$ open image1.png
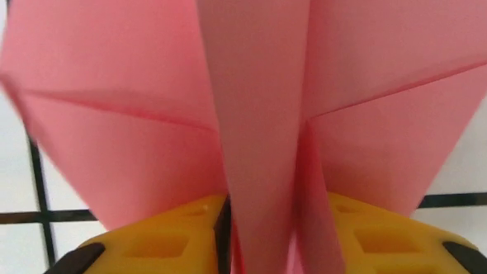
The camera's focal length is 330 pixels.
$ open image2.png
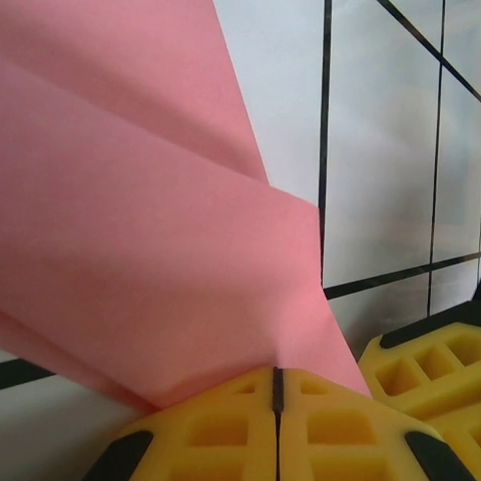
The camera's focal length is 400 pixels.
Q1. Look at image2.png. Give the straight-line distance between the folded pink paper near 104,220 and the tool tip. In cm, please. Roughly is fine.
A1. 6 cm

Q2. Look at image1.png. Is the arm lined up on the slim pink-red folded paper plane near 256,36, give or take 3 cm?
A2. no

